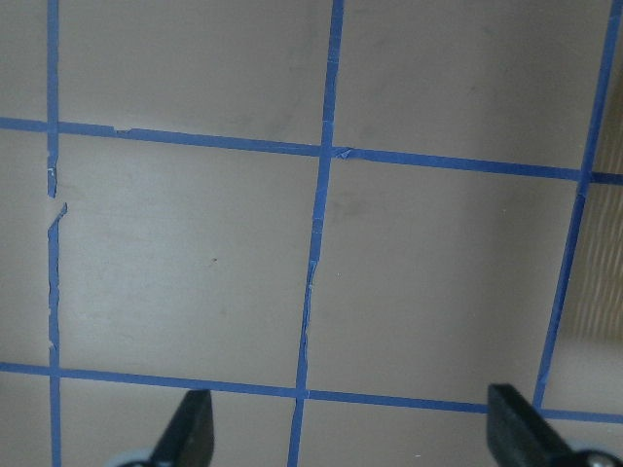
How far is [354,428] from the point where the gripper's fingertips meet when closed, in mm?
338

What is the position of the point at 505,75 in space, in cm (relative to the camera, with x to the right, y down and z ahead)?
(16.9, -14.0, 39.8)

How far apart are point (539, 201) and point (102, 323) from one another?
0.43 metres

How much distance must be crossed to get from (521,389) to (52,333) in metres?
0.47

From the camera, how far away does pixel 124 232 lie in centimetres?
42.5

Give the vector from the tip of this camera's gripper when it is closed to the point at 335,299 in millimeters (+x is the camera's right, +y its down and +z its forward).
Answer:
(9, 6, 278)

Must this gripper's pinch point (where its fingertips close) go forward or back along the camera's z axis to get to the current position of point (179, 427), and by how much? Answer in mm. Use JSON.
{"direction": "back", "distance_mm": 40}

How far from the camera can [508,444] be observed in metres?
0.13

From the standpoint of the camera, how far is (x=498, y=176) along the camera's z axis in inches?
16.36

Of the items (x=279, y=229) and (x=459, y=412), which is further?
(x=459, y=412)

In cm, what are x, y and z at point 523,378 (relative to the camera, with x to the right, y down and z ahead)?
(21.1, 14.6, 45.4)

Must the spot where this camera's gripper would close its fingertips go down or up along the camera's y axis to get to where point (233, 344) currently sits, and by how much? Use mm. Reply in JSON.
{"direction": "down", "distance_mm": 52}

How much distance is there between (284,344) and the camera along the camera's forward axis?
447mm

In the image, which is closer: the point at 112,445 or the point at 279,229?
the point at 279,229

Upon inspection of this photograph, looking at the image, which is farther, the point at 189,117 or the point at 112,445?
the point at 112,445

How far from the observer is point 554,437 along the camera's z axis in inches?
4.40

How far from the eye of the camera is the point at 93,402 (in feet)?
1.50

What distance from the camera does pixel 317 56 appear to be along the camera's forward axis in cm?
39.5

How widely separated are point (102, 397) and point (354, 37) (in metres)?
0.42

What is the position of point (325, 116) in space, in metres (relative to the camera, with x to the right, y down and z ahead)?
(0.011, -0.105, 0.405)

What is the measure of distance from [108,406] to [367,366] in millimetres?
266

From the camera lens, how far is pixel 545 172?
0.41 meters

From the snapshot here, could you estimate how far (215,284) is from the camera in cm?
43.5

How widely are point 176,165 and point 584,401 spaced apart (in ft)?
1.53

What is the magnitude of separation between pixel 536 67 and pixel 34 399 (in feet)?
1.89
